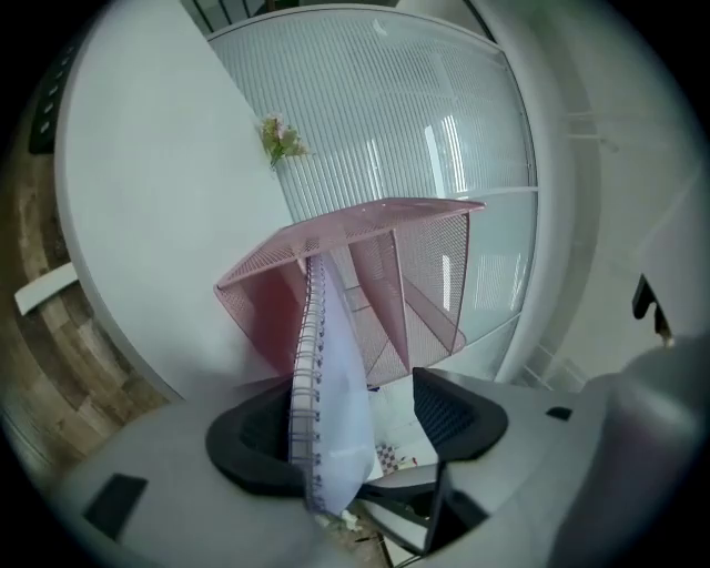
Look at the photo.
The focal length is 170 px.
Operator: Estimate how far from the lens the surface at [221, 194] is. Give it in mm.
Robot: 155 mm
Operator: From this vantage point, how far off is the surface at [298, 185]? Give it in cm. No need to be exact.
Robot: 52 cm
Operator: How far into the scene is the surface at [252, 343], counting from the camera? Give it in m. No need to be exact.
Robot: 0.16 m
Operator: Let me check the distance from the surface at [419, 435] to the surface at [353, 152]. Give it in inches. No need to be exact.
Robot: 118 in
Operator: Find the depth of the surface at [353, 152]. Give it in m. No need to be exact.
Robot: 0.52 m
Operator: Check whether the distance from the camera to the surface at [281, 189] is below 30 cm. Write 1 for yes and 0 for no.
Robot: 0
